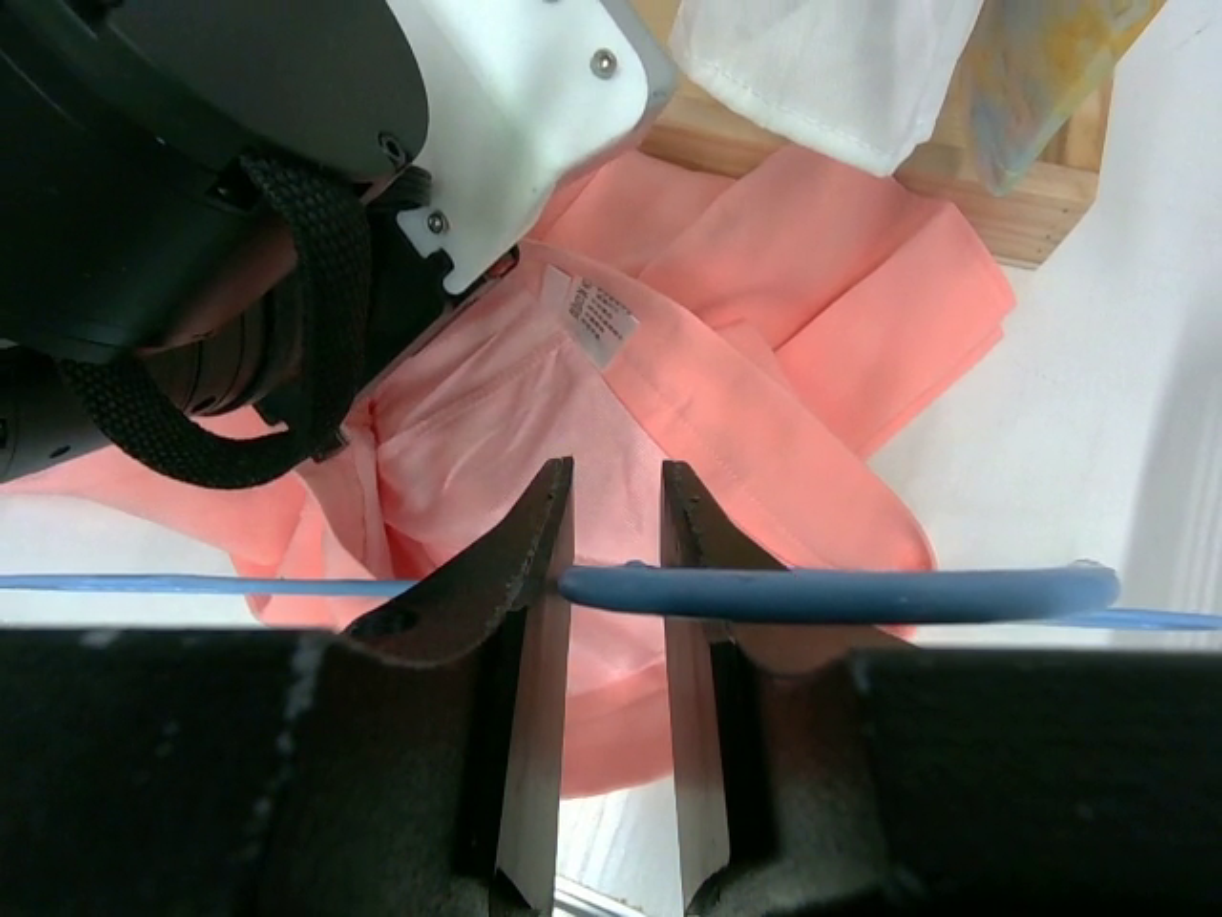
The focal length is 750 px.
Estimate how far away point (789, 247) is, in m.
0.335
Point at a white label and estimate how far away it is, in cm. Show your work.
Location: (600, 323)
Endpoints: (547, 272), (622, 346)
Apparent size = sqrt((622 - 547)**2 + (346 - 272)**2) = 105 px
Physical size ~ 3.8 cm
Distance = focal length * physical size / apparent size = 750 * 3.8 / 105 = 27.1 cm
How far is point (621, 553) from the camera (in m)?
0.279
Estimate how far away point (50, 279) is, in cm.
10.1
